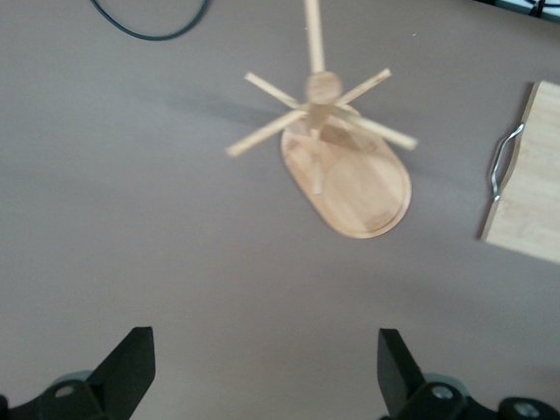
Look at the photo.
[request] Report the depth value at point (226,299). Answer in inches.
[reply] It's roughly 23.3 in from the lens.
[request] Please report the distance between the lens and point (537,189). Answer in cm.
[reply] That's 53.1 cm.
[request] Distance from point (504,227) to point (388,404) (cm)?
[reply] Straight line: 50.1 cm.
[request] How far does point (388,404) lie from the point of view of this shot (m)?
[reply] About 0.133 m.
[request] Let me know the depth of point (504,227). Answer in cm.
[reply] Estimated at 54.1 cm.
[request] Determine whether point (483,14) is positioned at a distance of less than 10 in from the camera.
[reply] no
